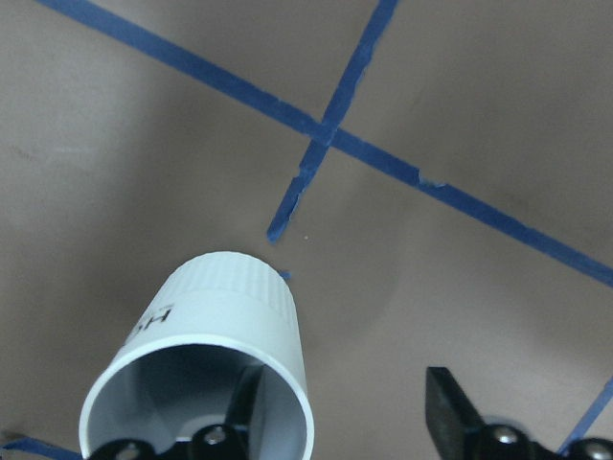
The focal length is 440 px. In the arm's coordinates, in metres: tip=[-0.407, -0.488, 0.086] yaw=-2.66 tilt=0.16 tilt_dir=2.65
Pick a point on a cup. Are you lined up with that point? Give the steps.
Cup: pixel (224, 307)
Going straight down, the gripper lands at: (316, 292)
Offset right in the image ~ -0.044 m
Offset up in the image ~ 0.024 m (measured in the arm's xy plane; from this camera angle, the point appears below the landing spot)
Image right, in the arm's axes = (cos(yaw), sin(yaw)) = (cos(-2.66), sin(-2.66)) = (-0.886, -0.463)
Image up, in the arm's axes = (-sin(yaw), cos(yaw)) = (0.463, -0.886)
Move = offset right * image right + offset up * image up = -0.044 * (-0.886, -0.463) + 0.024 * (0.463, -0.886) = (0.050, -0.001) m
New position = tip + move = (-0.407, -0.488) + (0.050, -0.001) = (-0.357, -0.489) m
Distance to move = sqrt(0.050**2 + (-0.001)**2) = 0.050 m
Lined up (within 0.02 m)? 0.050 >= 0.02, so no
